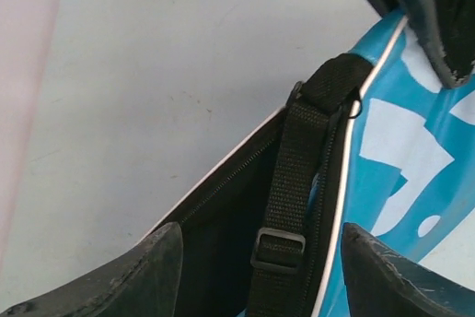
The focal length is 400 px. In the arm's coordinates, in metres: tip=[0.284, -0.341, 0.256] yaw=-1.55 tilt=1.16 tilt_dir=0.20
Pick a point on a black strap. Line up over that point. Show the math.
Black strap: pixel (278, 307)
Where the gripper would land: (283, 237)
Offset right in the picture ≈ -0.005 m
Offset up in the picture ≈ -0.030 m
Picture right, in the arm's axes = (cos(yaw), sin(yaw)) = (cos(-1.55), sin(-1.55)) = (0.021, -1.000)
Picture up, in the arm's axes = (-sin(yaw), cos(yaw)) = (1.000, 0.021)
Move = offset right · picture right + offset up · picture up = -0.005 · (0.021, -1.000) + (-0.030) · (1.000, 0.021) = (-0.030, 0.004) m
New position = tip + move = (0.284, -0.341) + (-0.030, 0.004) = (0.254, -0.337) m
Length of the move = √((-0.030)² + 0.004²) = 0.030 m
Lined up before moving (within 0.02 m)? 0.030 ≥ 0.02, so no
